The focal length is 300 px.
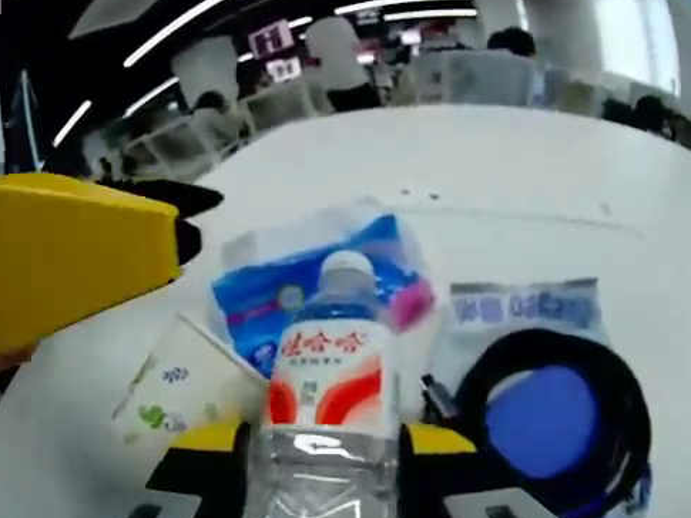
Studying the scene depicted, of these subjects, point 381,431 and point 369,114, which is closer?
point 381,431

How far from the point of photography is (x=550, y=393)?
11.0 cm

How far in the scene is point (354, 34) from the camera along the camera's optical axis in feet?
6.537

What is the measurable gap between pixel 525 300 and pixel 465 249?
81 millimetres

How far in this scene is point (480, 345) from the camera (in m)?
0.143

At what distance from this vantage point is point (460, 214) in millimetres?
266

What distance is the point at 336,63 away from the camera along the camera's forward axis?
214.5 centimetres

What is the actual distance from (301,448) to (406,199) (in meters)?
0.267

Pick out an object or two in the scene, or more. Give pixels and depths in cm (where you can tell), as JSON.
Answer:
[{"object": "paper cup", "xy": [175, 386], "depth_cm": 9.9}, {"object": "water bottle", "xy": [324, 430]}, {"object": "blue snack bag", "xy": [289, 288], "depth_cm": 19.0}, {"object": "white table", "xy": [533, 188], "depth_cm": 28.3}]

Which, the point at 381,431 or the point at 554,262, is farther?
the point at 554,262

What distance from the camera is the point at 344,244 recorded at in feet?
0.666

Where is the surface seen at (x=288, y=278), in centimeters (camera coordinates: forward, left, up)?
(18.7, 3.6, -1.2)

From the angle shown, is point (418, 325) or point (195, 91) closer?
point (418, 325)

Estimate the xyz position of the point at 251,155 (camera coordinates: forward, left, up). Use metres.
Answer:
(0.641, 0.209, 0.242)

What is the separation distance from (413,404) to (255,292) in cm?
11.2

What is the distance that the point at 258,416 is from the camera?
0.105 metres

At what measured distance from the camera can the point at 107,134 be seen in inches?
149.38

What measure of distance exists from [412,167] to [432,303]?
24.3 centimetres
